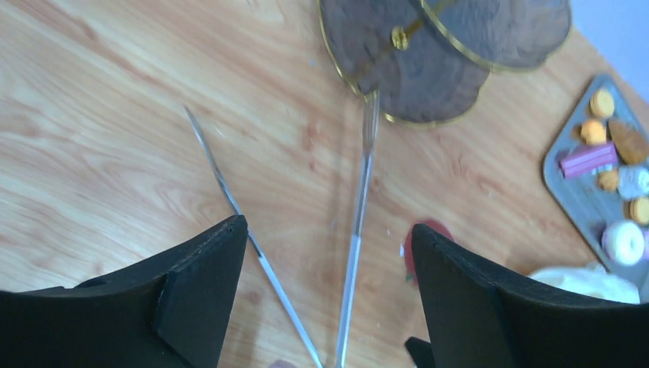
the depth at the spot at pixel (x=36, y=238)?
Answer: 25.4 centimeters
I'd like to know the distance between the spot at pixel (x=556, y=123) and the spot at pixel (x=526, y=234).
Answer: 18.8 centimeters
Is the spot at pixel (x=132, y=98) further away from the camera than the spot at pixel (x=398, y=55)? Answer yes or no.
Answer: No
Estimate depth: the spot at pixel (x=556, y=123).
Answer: 51.0 centimeters
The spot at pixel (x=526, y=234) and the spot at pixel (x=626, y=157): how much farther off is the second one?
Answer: 9.3 centimeters
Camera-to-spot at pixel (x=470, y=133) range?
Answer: 43.7 centimeters
